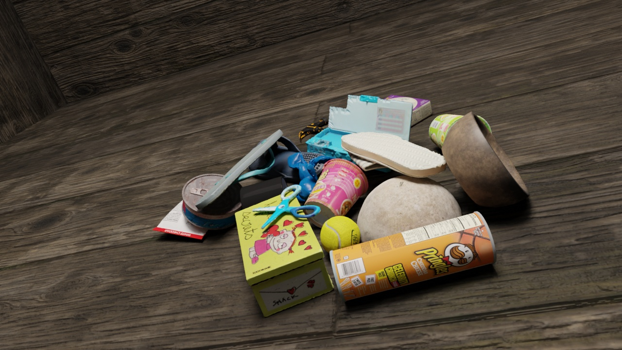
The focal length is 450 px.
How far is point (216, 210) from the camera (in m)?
0.922
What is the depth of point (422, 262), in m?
0.594
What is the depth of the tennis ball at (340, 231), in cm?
73.1
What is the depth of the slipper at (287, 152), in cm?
105.1
